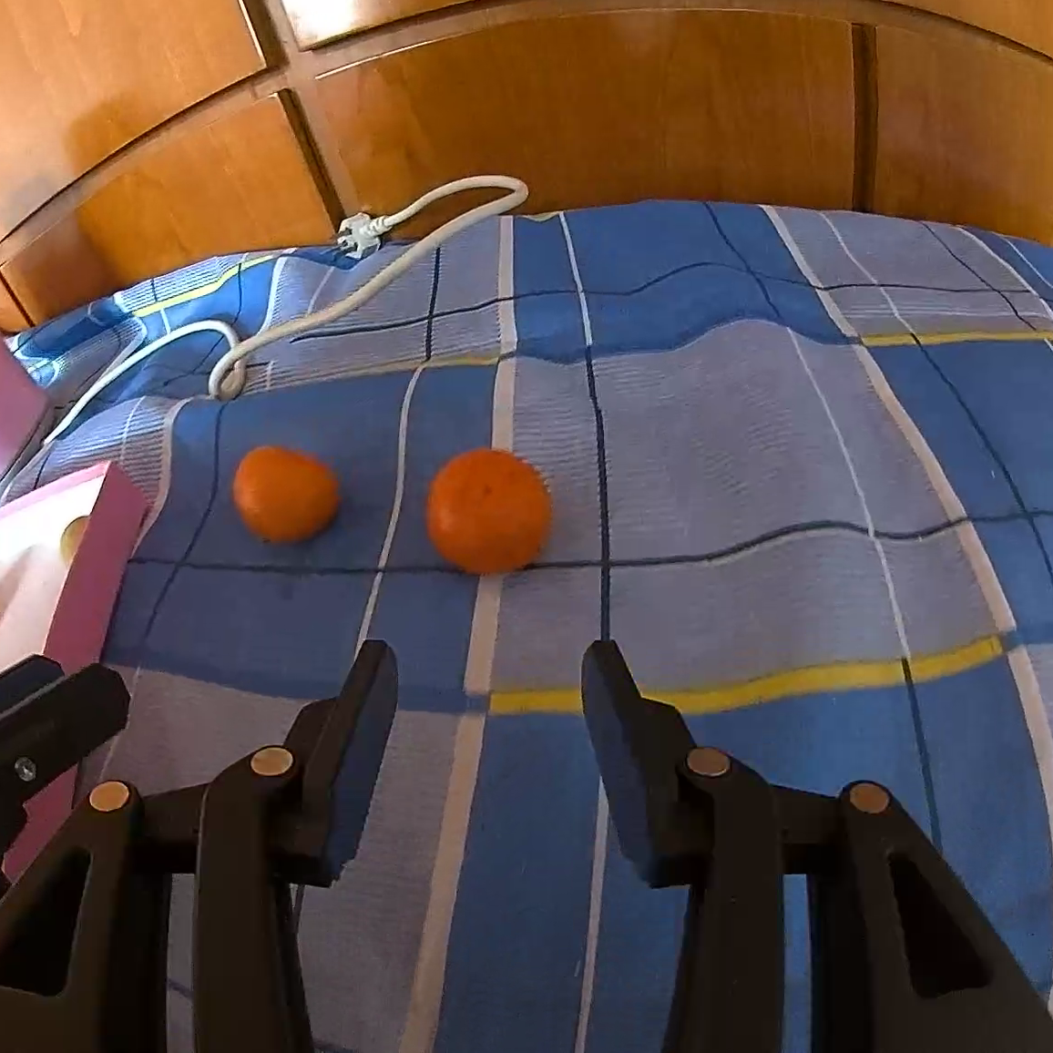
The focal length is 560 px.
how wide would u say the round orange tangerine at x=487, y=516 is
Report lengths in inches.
1.5
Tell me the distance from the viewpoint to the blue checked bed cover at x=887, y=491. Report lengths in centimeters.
15.8
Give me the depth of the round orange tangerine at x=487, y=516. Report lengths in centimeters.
16.4
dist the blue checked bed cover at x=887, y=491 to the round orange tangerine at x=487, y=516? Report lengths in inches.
5.5
